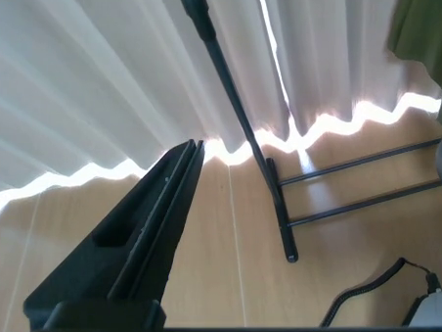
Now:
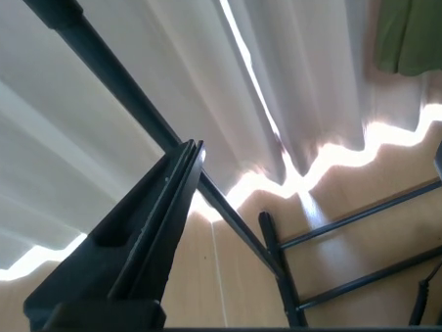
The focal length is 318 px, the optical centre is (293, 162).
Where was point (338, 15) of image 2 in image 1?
[341, 22]
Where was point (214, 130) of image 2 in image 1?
[242, 92]
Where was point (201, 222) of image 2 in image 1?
[221, 164]
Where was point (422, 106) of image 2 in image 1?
[401, 93]
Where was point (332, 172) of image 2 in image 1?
[325, 137]
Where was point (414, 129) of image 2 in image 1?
[391, 111]
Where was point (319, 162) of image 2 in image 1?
[315, 127]
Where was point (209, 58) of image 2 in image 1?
[250, 41]
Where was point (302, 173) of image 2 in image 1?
[302, 134]
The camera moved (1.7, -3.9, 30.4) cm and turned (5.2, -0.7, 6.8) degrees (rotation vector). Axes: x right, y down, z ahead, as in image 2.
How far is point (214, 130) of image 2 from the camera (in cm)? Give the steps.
Same point in image 1: (242, 92)
Lens distortion: small
With the camera's turn undone = (242, 92) rotated by (-5.2, 0.7, -6.8) degrees = (241, 128)
Parallax in x = 241 - 214 = 27 px
Pixels from centre = 241 - 293 = -52 px
Depth = (focal length · move right - pixels from centre · move ahead) / parallax = (318 · 1.7 - (-52) · 30.4) / 27 = (540.6 - (-1580.8)) / 27 = 2121.4 / 27 = 78.6 cm
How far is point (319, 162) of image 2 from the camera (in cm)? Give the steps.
Same point in image 1: (315, 127)
Lens distortion: small
With the camera's turn undone = (315, 127) rotated by (-5.2, 0.7, -6.8) degrees = (316, 153)
Parallax in y = 153 - 162 = -9 px, too small to triangulate
Depth ≈ 98.6 cm
